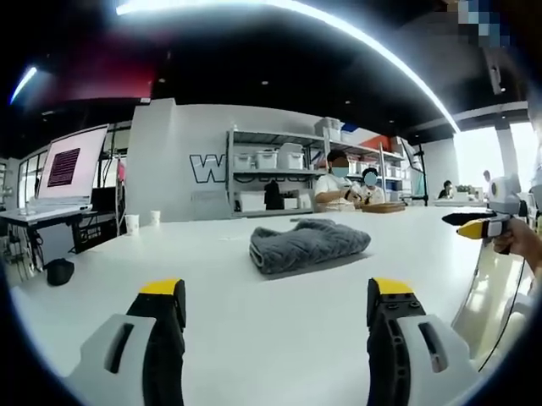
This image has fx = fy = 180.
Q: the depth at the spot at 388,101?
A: The spot at 388,101 sits about 268.5 centimetres away.
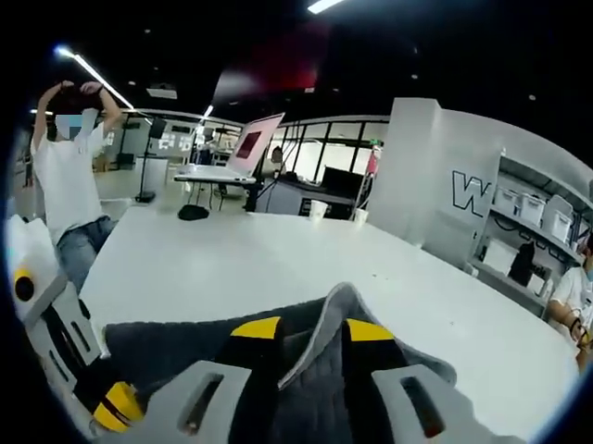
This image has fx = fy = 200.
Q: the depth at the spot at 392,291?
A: The spot at 392,291 sits about 39.8 centimetres away.
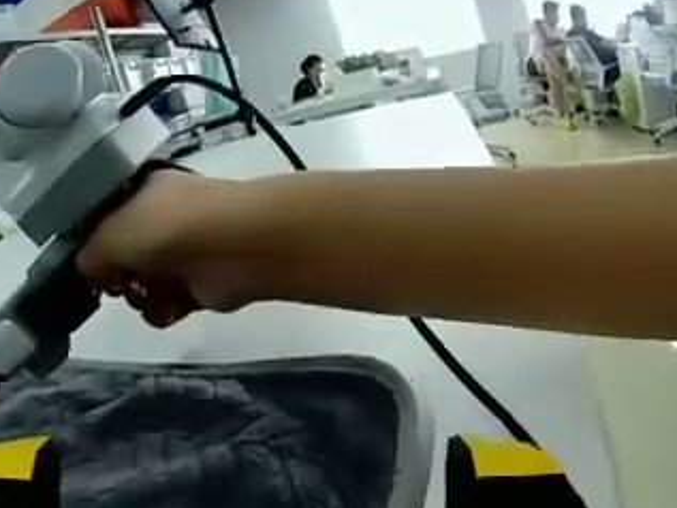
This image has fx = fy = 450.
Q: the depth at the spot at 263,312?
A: The spot at 263,312 sits about 28.6 centimetres away.
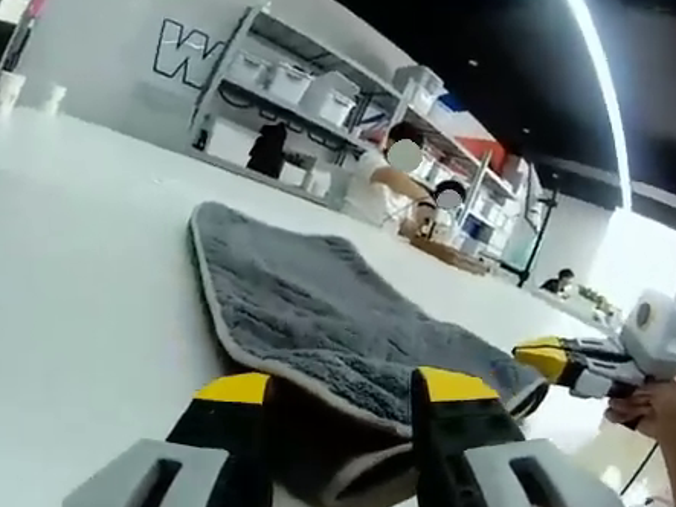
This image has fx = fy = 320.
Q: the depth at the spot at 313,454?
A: The spot at 313,454 sits about 11.0 centimetres away.
